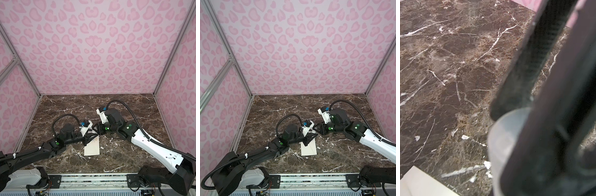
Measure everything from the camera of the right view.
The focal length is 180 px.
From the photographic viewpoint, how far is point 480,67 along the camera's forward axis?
0.407 metres

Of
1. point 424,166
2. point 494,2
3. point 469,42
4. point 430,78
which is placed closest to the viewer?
point 424,166

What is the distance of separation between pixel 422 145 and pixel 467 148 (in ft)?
0.212

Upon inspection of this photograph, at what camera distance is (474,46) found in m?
0.448

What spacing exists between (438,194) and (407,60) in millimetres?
259

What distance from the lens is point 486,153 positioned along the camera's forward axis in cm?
29.6

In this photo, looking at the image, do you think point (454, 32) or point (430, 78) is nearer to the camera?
point (430, 78)

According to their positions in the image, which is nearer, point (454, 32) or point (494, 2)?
point (454, 32)

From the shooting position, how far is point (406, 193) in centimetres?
26.4

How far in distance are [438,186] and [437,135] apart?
0.070m

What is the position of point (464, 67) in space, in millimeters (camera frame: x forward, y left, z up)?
(402, 68, 63)

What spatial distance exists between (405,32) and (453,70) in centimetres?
16.4

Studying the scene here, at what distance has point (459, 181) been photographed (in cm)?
27.3

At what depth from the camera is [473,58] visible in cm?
42.1

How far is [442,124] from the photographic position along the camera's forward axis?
1.058 ft

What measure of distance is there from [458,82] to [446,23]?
0.205m

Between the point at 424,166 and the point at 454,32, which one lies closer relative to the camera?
the point at 424,166

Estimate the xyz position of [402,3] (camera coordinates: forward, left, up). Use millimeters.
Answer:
(534, 261, 250)

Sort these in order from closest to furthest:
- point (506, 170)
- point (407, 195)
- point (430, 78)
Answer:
point (506, 170) < point (407, 195) < point (430, 78)

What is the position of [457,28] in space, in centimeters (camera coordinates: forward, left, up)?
(48.6, 10.2, 17.4)

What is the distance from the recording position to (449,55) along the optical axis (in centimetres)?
42.2

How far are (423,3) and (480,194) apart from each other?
510 millimetres

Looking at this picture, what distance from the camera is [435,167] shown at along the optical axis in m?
0.283
